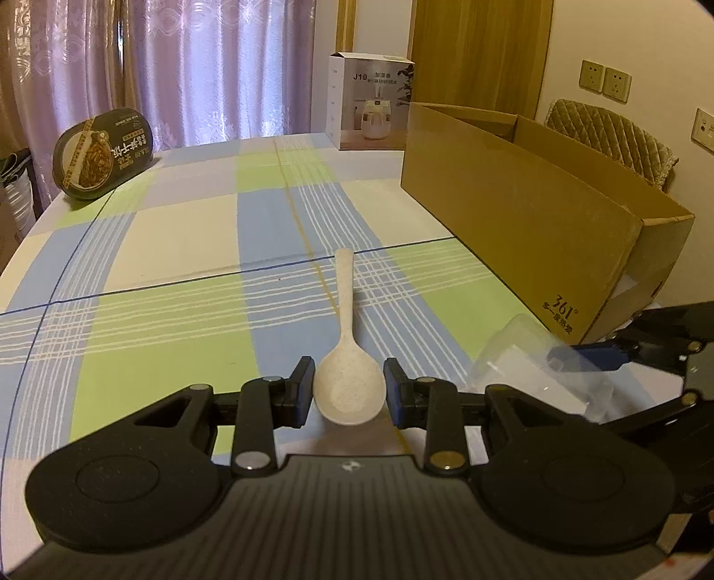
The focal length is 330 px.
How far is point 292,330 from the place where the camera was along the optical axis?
246 millimetres

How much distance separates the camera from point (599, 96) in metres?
0.615

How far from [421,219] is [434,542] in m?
0.384

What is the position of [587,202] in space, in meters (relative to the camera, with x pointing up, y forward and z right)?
(0.060, 0.193, 0.172)

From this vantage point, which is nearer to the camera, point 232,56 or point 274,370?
point 274,370

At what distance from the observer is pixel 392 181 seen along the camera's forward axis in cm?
48.2

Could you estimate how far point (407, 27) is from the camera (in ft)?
1.955

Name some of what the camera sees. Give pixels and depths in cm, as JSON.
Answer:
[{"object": "cream spoon", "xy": [347, 384], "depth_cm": 15.5}, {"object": "checked tablecloth", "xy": [179, 241], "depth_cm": 32.7}]

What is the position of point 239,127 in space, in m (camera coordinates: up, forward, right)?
(0.701, 1.313, -0.497)

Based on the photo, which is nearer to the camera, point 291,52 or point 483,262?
point 483,262

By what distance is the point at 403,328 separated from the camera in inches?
10.04

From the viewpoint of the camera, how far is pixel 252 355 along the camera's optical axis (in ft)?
0.737

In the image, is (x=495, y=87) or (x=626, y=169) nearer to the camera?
(x=626, y=169)

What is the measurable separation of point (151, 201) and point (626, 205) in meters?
0.636

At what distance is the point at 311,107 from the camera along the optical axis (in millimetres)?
1348

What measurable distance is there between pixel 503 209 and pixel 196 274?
0.292 meters

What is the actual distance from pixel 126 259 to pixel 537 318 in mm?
414

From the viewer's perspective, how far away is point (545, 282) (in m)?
0.252
